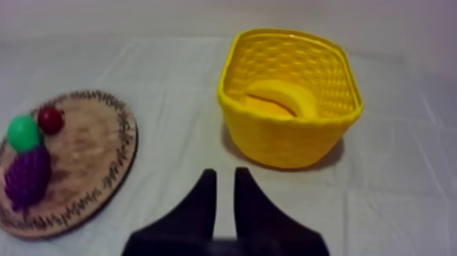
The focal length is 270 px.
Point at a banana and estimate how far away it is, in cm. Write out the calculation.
Position in the image: (283, 92)
Edges: (256, 82), (316, 110)
Size in pixels = √((316 - 256)² + (110 - 82)²) = 66 px
True size ≈ 11.7 cm
Depth = focal length × true size / size in pixels = 270 × 11.7 / 66 = 47.9 cm
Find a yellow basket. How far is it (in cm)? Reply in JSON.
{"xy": [288, 56], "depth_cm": 44.9}
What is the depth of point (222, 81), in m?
0.311
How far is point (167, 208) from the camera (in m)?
0.311
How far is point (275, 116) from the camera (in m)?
0.273
